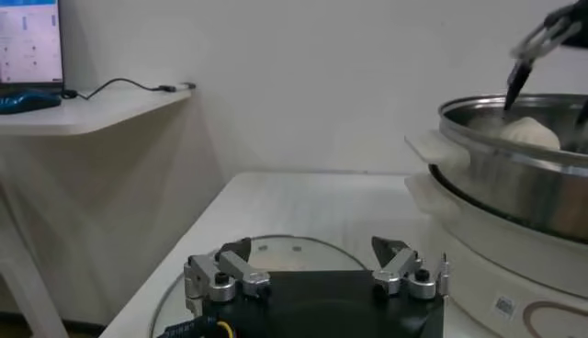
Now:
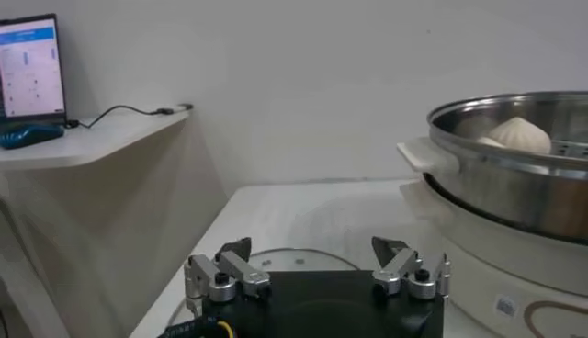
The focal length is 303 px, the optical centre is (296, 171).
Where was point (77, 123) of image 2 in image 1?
[75, 94]
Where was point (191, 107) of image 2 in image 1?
[194, 86]
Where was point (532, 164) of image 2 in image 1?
[545, 160]
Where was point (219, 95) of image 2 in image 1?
[223, 76]
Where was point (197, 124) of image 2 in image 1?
[198, 104]
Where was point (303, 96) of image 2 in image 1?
[309, 83]
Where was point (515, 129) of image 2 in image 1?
[526, 128]
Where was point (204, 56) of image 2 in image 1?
[211, 34]
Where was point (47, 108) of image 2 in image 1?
[44, 77]
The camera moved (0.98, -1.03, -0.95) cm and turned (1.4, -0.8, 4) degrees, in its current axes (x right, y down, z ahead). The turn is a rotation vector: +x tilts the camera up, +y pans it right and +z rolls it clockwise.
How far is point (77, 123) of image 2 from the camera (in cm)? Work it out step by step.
Same point in image 1: (75, 94)
Lens distortion: small
With the camera's turn undone = (75, 94) rotated by (-1.4, 0.8, -4) degrees = (78, 118)
Disparity in y = 118 - 123 = -5 px, too small to triangulate
Depth by eye ≈ 66.4 cm
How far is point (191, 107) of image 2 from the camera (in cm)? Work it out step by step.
Same point in image 1: (194, 86)
Lens distortion: small
With the camera's turn undone = (194, 86) rotated by (-1.4, 0.8, -4) degrees = (194, 101)
Disparity in y = 101 - 107 = -6 px, too small to triangulate
Depth by eye ≈ 73.9 cm
